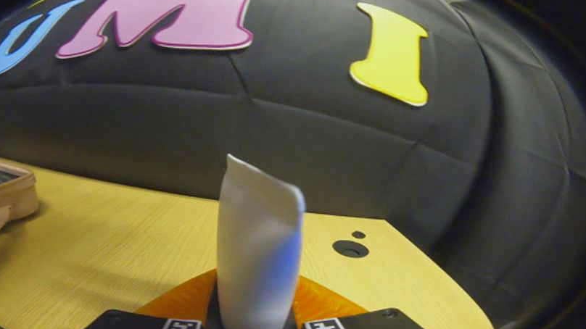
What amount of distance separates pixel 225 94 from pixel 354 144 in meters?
0.256

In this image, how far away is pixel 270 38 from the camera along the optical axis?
0.301m

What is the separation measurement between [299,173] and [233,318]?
371 millimetres

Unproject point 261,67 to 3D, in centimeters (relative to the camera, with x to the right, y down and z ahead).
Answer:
(-4.1, -18.5, 32.4)

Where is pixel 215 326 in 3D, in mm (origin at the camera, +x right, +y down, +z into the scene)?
(-28, 74, 60)

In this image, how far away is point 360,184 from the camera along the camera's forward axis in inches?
18.19

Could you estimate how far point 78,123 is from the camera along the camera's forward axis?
0.984 feet

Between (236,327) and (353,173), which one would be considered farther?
(353,173)

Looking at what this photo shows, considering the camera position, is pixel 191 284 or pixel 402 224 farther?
pixel 402 224

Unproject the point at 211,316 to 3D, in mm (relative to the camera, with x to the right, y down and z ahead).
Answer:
(-32, 73, 66)

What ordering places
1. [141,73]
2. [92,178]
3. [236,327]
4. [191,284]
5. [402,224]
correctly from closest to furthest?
1. [236,327]
2. [191,284]
3. [141,73]
4. [92,178]
5. [402,224]

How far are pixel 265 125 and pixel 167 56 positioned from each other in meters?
0.229

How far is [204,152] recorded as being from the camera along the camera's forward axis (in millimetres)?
391

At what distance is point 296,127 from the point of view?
0.385 meters

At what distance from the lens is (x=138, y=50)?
0.256 m

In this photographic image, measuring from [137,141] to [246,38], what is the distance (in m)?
0.311

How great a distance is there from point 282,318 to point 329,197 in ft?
1.331

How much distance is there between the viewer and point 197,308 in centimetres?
7.0

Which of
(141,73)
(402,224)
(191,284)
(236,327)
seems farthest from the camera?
(402,224)

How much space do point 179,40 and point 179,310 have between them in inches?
16.15

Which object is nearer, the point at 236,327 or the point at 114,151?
the point at 236,327

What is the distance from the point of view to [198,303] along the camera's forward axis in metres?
0.074

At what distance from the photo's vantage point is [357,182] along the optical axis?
45.9 cm
